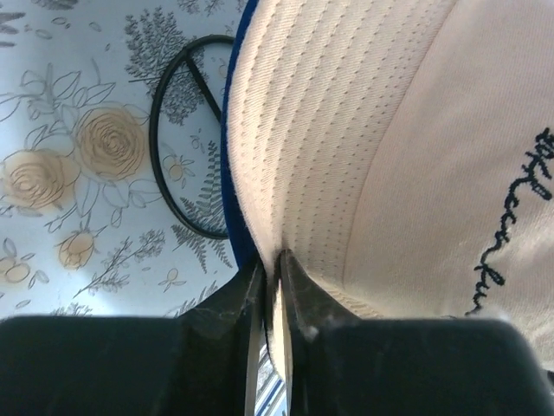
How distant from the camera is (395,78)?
0.507ft

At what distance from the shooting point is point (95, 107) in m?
0.167

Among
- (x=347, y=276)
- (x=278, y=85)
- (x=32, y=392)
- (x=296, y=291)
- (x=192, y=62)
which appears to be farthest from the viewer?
(x=192, y=62)

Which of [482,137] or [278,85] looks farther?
[482,137]

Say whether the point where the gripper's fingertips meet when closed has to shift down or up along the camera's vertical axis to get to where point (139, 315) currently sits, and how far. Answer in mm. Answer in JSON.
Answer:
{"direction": "down", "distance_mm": 44}

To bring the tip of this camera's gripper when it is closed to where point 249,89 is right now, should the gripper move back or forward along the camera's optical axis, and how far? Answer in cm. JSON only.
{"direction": "back", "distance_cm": 3.0}

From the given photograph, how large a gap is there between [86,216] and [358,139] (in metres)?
0.141

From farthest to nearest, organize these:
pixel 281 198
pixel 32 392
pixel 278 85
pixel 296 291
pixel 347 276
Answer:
pixel 347 276 → pixel 281 198 → pixel 278 85 → pixel 296 291 → pixel 32 392

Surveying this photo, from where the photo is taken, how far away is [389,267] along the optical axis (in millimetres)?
170

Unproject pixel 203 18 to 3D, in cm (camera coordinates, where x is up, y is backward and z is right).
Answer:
(12.6, -21.6, -4.9)

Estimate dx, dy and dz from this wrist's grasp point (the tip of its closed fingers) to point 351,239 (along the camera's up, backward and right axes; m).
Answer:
(0.005, -0.022, 0.040)

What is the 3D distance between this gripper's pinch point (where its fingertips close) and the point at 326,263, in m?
0.036

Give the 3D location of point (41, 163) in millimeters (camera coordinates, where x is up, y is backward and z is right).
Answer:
(22, -151, -108)

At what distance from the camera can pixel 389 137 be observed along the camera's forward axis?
0.534ft

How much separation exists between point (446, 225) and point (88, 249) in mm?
179

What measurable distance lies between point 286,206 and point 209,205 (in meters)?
0.104

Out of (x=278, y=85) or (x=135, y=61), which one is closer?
(x=278, y=85)

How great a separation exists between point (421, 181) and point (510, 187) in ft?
0.122

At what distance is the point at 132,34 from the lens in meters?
0.178

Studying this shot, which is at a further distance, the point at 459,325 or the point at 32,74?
the point at 32,74

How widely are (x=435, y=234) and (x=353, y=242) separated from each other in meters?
0.039

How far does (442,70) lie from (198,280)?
19.7cm

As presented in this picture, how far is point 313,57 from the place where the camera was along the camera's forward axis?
134mm

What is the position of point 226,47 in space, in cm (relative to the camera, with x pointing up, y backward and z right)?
(11.7, -23.6, -3.8)

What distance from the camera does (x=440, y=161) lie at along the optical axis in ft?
0.515

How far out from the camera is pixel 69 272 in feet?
0.548

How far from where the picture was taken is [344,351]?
43 millimetres
